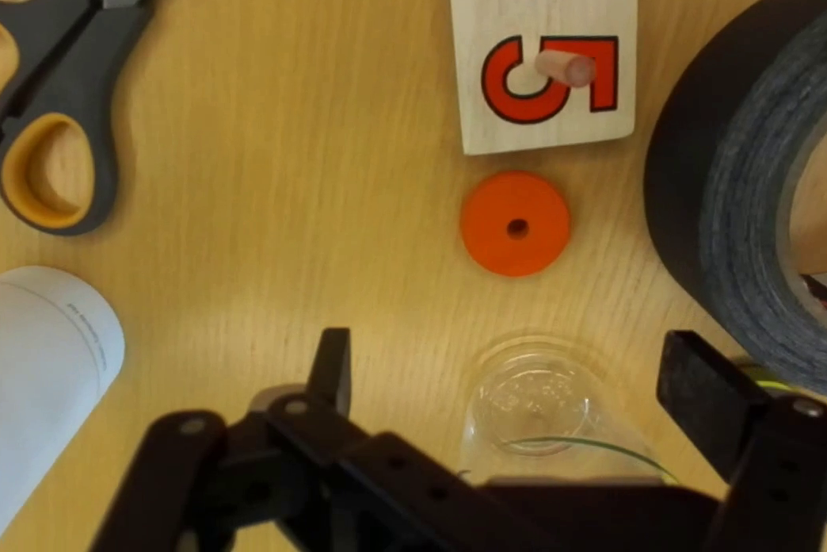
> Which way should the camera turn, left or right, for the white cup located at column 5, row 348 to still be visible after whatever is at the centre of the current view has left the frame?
left
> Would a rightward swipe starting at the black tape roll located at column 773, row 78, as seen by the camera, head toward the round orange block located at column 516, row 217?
no
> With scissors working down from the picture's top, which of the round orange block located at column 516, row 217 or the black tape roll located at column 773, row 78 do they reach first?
the black tape roll
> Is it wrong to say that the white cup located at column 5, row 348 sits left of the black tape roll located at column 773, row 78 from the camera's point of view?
no
